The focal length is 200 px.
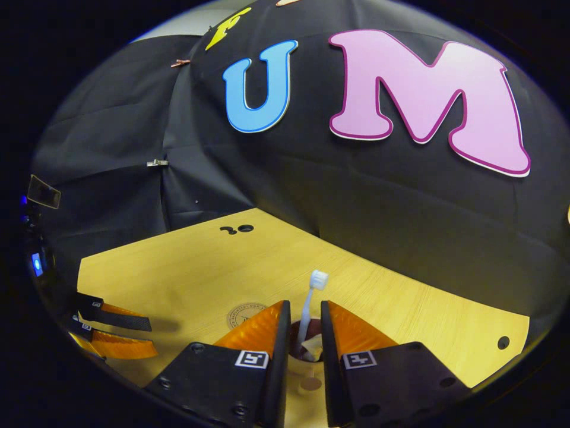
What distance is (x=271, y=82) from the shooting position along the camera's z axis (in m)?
0.361

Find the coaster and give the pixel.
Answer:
(241, 314)

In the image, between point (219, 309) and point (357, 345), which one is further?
point (219, 309)

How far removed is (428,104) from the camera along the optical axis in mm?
174

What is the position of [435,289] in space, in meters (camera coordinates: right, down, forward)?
(0.321, 0.187, 0.286)

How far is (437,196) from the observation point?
0.229 meters

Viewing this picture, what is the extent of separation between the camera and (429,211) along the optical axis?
9.88 inches

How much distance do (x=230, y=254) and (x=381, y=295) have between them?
1.225 ft

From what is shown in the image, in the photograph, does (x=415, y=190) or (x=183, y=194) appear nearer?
(x=415, y=190)

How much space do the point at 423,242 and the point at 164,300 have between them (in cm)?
52.1

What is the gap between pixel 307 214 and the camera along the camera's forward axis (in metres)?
0.510

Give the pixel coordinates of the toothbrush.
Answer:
[319, 280]

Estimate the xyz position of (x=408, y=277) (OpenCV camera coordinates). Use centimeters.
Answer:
(27.5, 16.3, 34.3)

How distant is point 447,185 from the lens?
8.22 inches

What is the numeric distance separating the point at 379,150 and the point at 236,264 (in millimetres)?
406

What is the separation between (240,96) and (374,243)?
1.905ft

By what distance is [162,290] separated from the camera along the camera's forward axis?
317mm

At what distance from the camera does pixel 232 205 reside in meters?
0.805

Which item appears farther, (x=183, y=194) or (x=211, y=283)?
(x=183, y=194)
